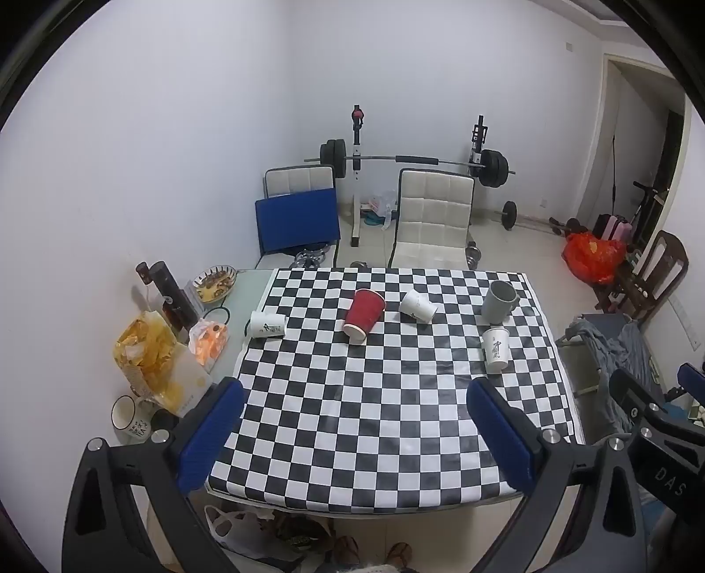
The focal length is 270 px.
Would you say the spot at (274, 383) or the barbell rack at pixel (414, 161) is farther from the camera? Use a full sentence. Depth comparison of the spot at (274, 383) and the barbell rack at pixel (414, 161): the farther is the barbell rack at pixel (414, 161).
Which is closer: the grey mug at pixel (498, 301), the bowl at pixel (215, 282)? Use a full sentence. Comparing how far the grey mug at pixel (498, 301) and the bowl at pixel (215, 282) are from the camera, the nearer is the grey mug.
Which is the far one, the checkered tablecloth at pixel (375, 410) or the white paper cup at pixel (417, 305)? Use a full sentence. Of the checkered tablecloth at pixel (375, 410) and the white paper cup at pixel (417, 305), the one farther from the camera is the white paper cup.
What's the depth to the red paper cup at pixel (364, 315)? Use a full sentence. The camera's distance to the red paper cup at pixel (364, 315) comes out to 66.3 cm.
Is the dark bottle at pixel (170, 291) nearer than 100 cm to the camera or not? Yes.
